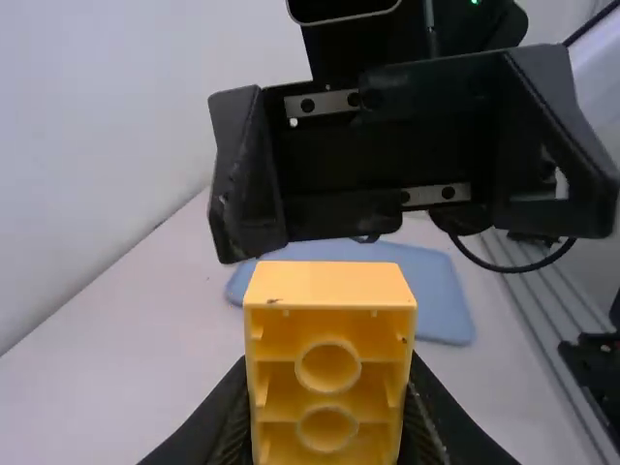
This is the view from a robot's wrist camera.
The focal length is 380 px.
Of the spot at (392, 199) and the yellow block at (326, 363), the one sitting further away is the spot at (392, 199).
The vector from the yellow block at (326, 363) to the spot at (190, 310) has a length of 51.5cm.
Weighing the spot at (226, 368) against the spot at (315, 91) for camera distance, the nearer is the spot at (315, 91).
Going straight from the spot at (23, 174) to the spot at (226, 368) covers 33.7cm.
The spot at (190, 310) sits 54.9cm from the camera.
The distance between the camera and the spot at (444, 368) comes out to 50.5cm.
Straight-line distance, the spot at (319, 291) to the spot at (444, 368): 49.2cm.
The estimated depth of the spot at (319, 291) from the camera is 7.4cm.
